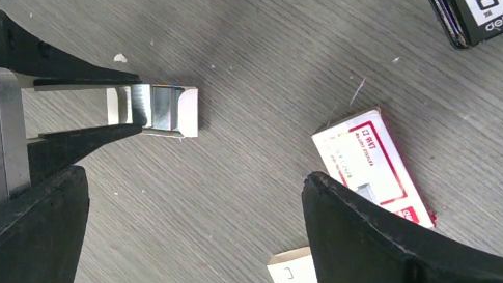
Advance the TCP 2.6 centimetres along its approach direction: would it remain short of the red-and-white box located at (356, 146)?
yes
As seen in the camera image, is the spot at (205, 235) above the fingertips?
no
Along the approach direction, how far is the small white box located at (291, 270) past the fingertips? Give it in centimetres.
2 centimetres
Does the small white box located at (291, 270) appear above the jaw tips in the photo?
no
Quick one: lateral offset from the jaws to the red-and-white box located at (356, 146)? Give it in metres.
right: 0.08 metres
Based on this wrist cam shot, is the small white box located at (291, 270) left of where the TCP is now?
no
